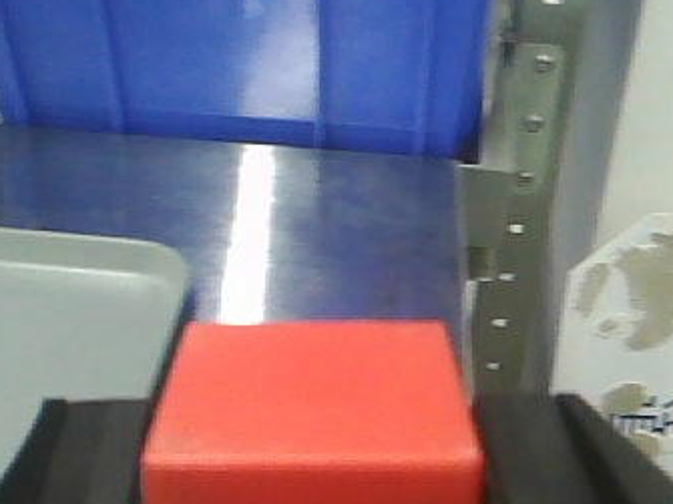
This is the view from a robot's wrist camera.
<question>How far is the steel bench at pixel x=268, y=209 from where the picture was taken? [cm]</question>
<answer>Estimated at 58.4 cm.</answer>
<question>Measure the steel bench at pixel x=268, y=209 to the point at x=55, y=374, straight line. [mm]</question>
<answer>174 mm or so.</answer>
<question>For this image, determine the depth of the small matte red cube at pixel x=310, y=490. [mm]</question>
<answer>About 99 mm.</answer>
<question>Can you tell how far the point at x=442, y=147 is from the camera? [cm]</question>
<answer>The depth is 65.6 cm.</answer>
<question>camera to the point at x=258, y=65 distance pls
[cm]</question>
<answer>Approximately 62.2 cm.</answer>
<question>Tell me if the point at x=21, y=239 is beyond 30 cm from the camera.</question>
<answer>Yes</answer>
